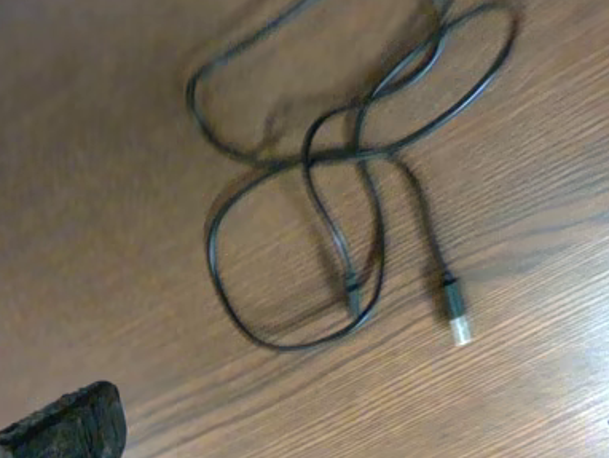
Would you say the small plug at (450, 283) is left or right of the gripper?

Right.

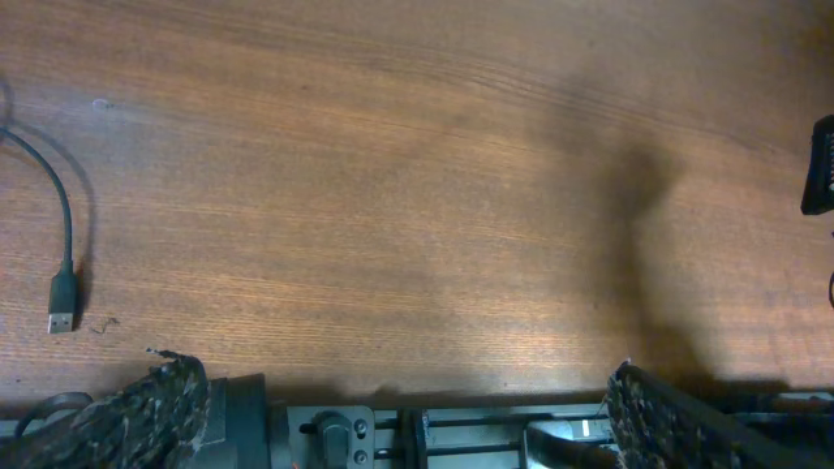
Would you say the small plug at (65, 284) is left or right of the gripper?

Left.

